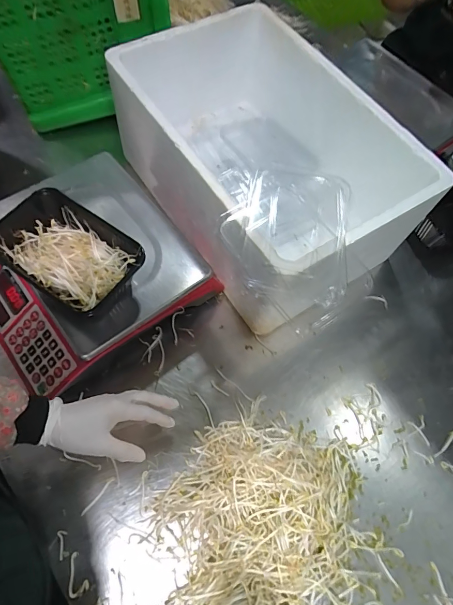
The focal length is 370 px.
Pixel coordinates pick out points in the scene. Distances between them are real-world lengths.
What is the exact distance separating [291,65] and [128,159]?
0.351 metres

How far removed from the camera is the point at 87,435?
0.409m

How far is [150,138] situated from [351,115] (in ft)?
1.076

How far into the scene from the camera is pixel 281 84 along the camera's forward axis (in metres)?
0.757

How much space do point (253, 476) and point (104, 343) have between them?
0.267 metres

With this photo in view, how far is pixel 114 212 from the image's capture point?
58.5 cm

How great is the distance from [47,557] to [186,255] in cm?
43.6

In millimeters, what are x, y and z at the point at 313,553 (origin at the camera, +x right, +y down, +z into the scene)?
(111, 322, 464)

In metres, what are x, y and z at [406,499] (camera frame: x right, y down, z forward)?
(0.252, 0.279, 0.520)

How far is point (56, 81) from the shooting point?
0.712m

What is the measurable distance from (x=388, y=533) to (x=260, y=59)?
81.5 centimetres

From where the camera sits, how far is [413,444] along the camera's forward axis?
1.825 ft

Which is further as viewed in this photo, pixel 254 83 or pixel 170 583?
pixel 254 83

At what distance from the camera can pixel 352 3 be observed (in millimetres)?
1344

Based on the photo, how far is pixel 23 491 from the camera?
481 mm

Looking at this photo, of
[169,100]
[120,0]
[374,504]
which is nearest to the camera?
[374,504]

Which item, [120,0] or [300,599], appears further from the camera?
[120,0]

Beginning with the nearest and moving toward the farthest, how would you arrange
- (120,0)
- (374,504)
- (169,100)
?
(374,504)
(120,0)
(169,100)

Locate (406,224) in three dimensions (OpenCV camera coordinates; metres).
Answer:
(0.270, -0.116, 0.576)

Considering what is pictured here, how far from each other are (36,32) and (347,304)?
695mm

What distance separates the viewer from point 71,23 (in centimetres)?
64.3

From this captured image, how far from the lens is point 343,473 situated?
0.518 m
